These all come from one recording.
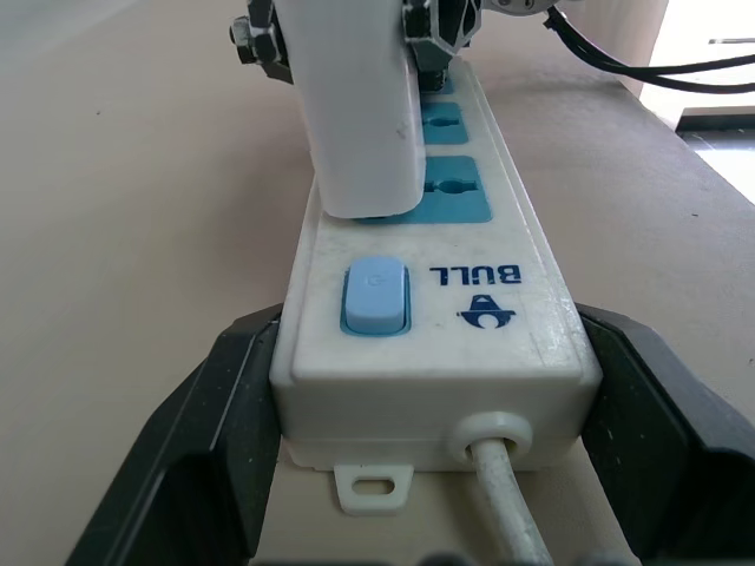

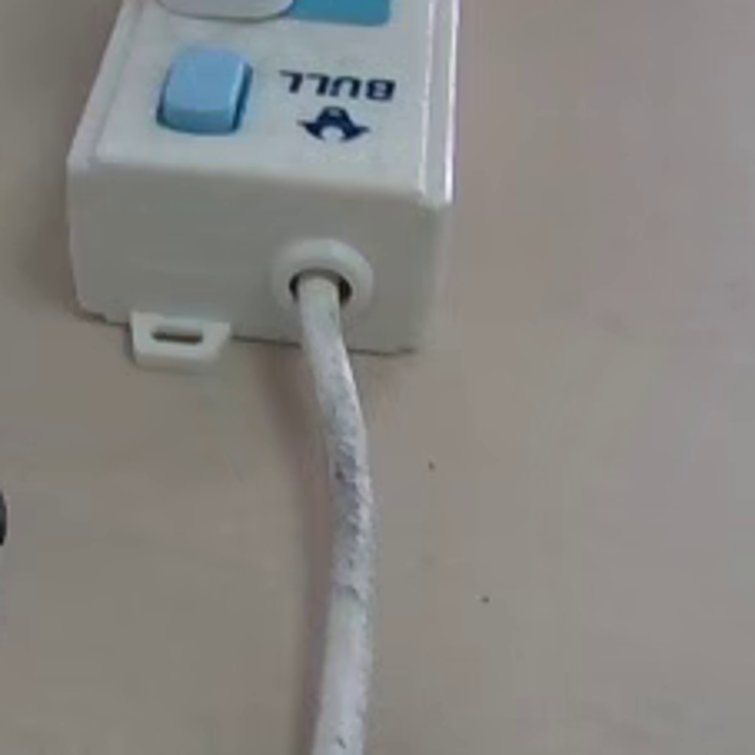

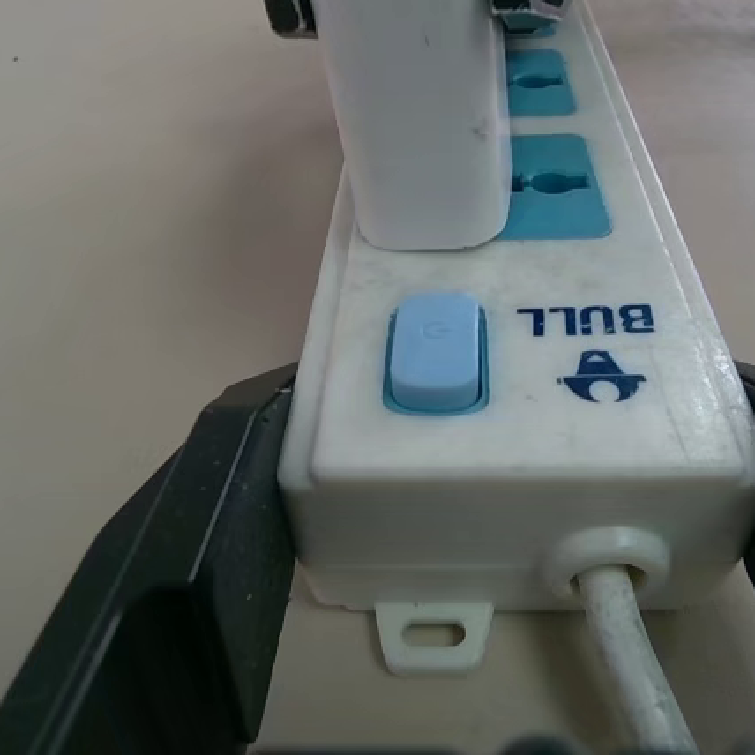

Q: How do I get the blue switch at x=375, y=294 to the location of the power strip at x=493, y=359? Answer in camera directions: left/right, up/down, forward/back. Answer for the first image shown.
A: Right by 20 mm / down by 11 mm / back by 9 mm
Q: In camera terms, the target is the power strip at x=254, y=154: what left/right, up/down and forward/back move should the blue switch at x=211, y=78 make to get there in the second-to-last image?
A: Right by 7 mm / down by 13 mm / back by 6 mm
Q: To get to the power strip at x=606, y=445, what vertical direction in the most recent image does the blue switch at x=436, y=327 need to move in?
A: Down
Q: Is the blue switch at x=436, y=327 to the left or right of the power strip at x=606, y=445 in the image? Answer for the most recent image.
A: Left
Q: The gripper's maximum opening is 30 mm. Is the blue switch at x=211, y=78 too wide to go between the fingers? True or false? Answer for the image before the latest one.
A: False
